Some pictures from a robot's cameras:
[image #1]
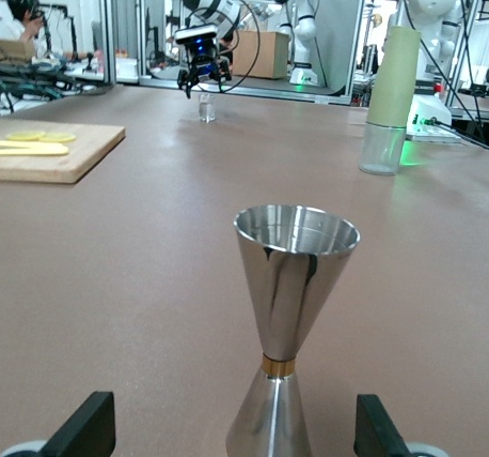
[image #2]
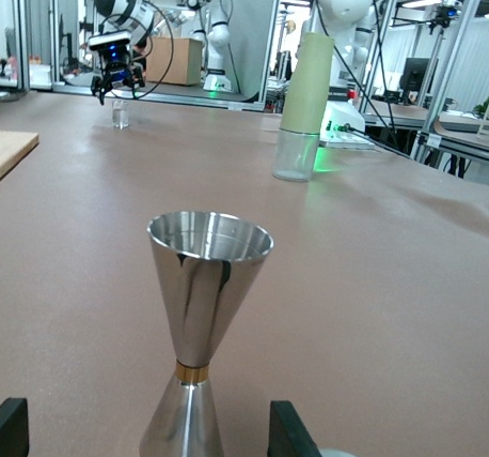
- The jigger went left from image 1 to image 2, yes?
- yes
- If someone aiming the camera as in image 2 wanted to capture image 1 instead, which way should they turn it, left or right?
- left
